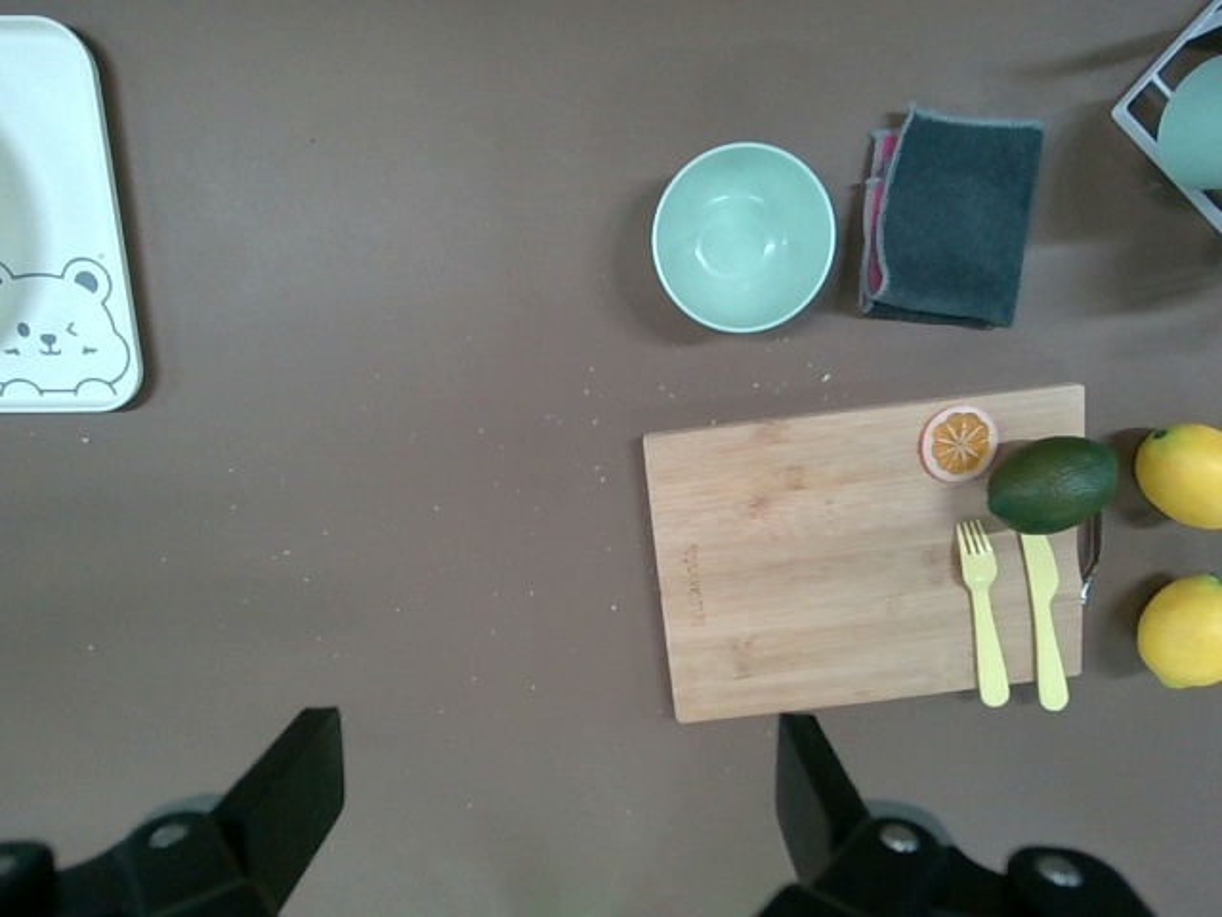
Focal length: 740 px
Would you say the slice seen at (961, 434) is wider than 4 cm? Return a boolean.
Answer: True
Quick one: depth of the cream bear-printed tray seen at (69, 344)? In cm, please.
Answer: 55.0
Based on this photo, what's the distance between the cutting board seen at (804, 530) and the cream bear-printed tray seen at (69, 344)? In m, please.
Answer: 0.573
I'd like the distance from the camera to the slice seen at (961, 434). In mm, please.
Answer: 546
